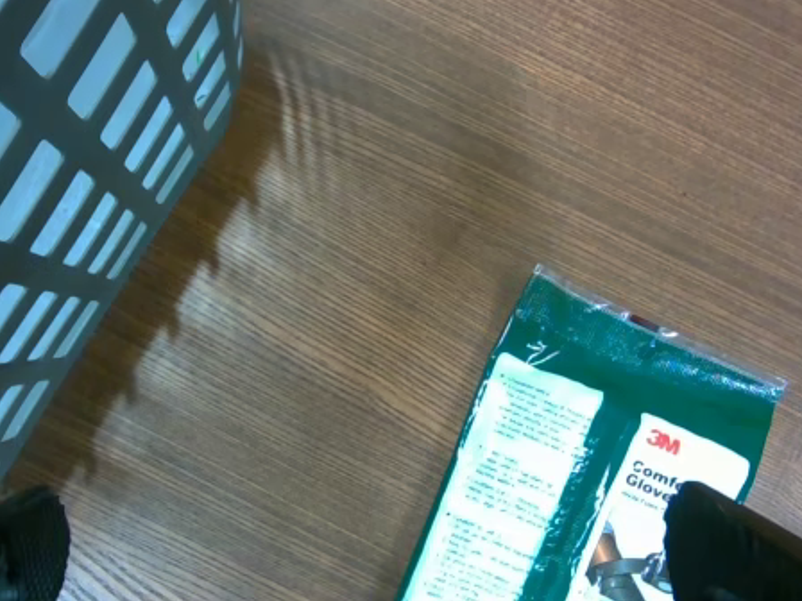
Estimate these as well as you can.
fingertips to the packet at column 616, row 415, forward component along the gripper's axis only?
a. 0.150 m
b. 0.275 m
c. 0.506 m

a

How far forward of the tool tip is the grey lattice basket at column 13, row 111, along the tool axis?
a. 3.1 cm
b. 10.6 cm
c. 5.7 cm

c

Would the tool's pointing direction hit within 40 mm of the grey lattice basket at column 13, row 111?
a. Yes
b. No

b

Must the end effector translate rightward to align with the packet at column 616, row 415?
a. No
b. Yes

b

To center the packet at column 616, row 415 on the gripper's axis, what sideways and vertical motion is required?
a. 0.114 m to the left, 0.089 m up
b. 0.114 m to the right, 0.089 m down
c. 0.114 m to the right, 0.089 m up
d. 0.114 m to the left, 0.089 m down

b

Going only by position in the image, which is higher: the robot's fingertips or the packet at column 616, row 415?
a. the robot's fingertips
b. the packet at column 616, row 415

b

